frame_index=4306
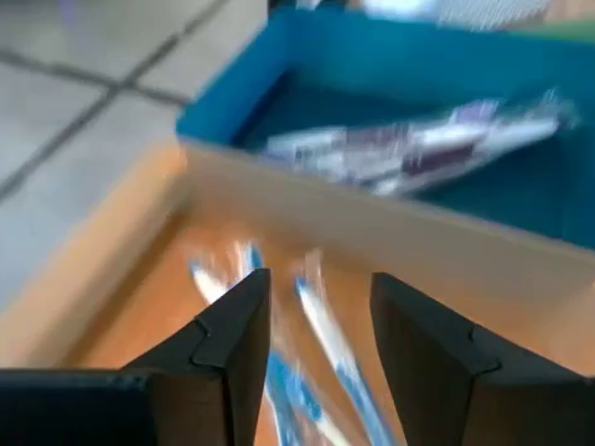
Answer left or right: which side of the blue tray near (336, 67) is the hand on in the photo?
Left.
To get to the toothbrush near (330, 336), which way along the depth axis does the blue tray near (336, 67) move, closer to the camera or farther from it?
Closer.
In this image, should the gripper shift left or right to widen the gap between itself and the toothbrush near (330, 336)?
Left.
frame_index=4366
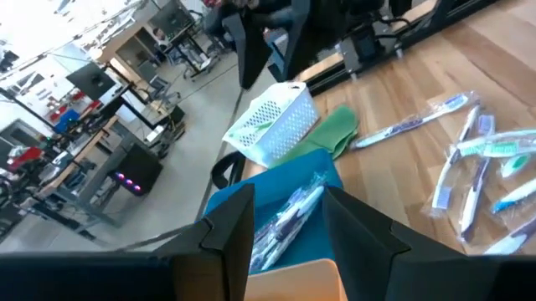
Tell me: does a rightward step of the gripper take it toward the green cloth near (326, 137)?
Yes.
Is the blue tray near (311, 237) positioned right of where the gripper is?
Yes.
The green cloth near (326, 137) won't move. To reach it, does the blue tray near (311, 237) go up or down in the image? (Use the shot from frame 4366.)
Up.
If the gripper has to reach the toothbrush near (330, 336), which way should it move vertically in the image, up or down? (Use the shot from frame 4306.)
Down.
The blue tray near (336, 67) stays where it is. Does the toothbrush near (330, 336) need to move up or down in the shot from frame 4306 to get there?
Up.
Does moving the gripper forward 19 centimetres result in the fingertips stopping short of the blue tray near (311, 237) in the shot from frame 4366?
Yes.
